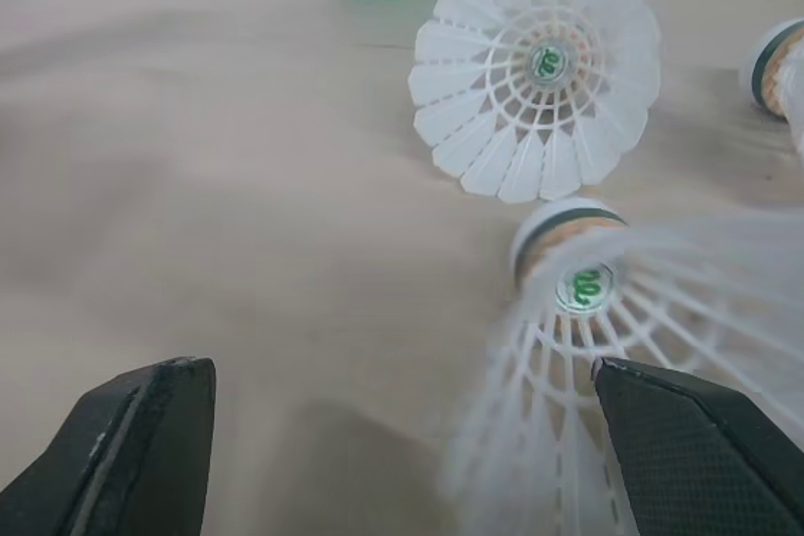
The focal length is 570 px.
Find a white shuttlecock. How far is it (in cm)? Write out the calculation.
Pixel: (535, 79)
Edges: (412, 90), (658, 90)
Span in the image = 658 - 412 = 246 px
Physical span: about 6.6 cm
Distance from the camera = focal length * physical span / span in the image = 570 * 6.6 / 246 = 15.3 cm
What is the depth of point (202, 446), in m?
0.097
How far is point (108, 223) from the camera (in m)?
0.163
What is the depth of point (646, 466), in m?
0.084
